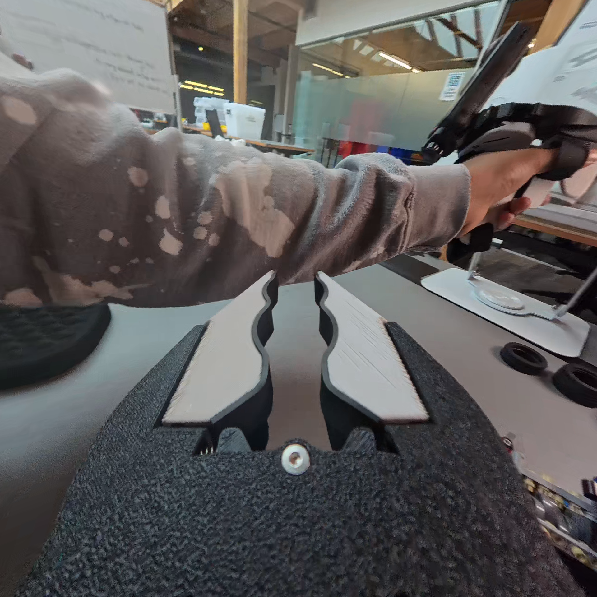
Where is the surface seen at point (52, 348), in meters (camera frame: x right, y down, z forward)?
(-0.216, 0.044, 0.221)

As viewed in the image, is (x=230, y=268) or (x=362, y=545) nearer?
(x=362, y=545)

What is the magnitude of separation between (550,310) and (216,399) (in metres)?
0.565

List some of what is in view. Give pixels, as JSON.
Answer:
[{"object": "grey table", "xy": [436, 355]}]

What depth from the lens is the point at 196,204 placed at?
0.539 ft

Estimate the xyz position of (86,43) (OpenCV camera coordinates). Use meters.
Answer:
(-1.323, -1.591, 1.564)

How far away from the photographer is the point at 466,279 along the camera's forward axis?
19.43 inches

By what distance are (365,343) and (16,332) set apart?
0.316m

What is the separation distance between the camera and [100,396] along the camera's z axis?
20.9 centimetres

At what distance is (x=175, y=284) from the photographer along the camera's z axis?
0.182 meters

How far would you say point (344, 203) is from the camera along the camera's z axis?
19.2cm

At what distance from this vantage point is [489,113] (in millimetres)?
231

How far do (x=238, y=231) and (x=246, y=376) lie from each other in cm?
12.3

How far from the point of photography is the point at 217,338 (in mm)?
88

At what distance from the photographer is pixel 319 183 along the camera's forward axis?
188mm

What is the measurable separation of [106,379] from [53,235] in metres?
0.138

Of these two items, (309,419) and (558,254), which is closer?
(309,419)

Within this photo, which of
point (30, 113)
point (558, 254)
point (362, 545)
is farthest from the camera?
point (558, 254)
